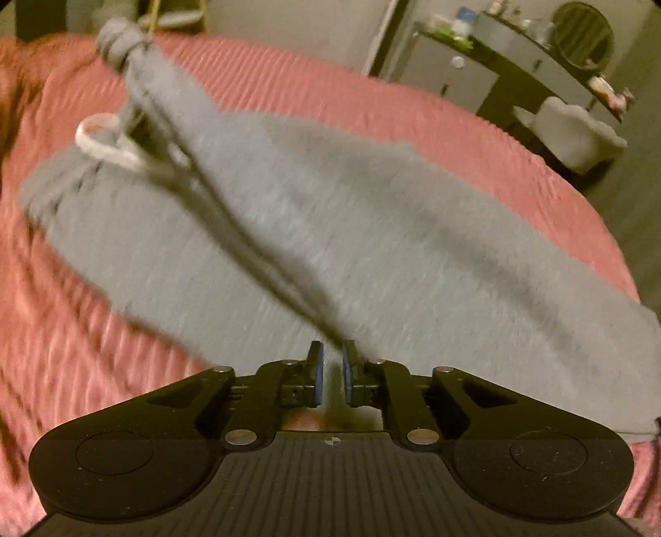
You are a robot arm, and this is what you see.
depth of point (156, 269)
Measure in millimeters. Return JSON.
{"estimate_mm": 182}
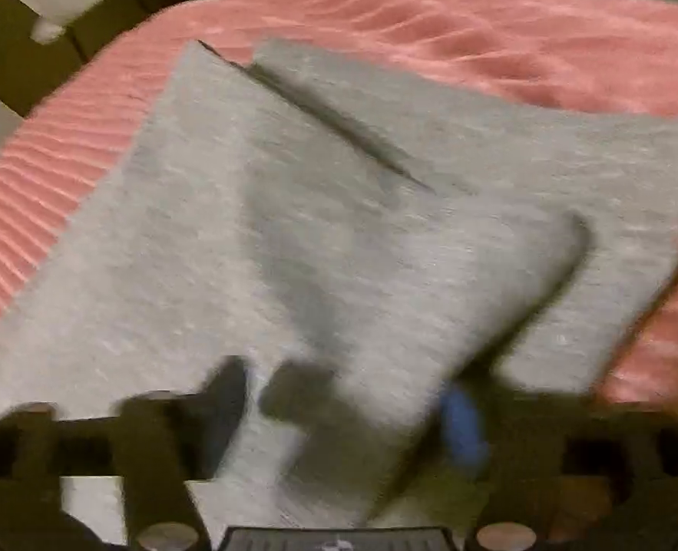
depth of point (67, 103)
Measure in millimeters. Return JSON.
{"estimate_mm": 550}
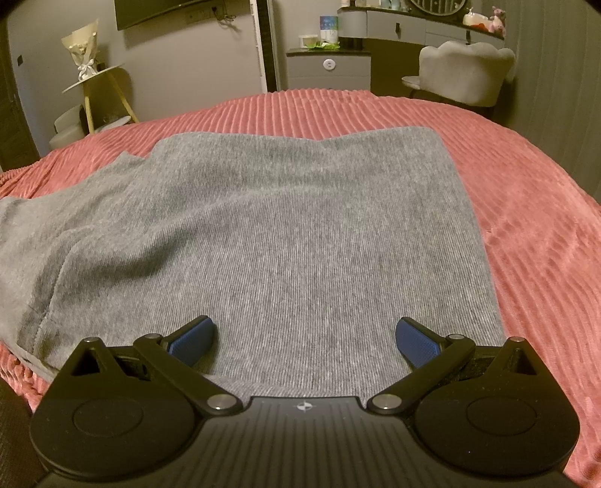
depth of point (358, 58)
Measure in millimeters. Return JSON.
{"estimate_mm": 1200}
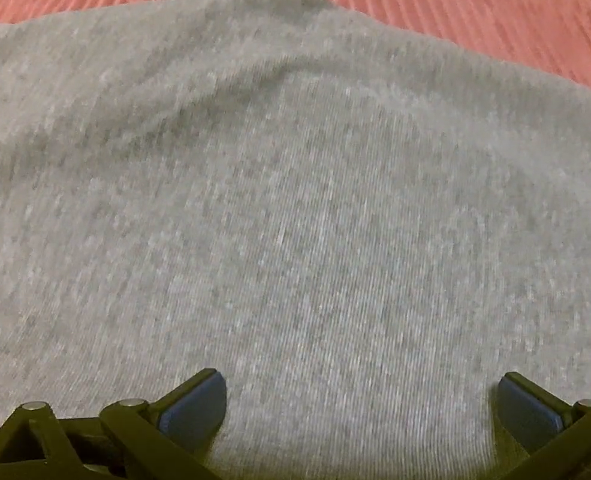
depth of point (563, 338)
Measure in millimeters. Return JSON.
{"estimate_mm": 154}
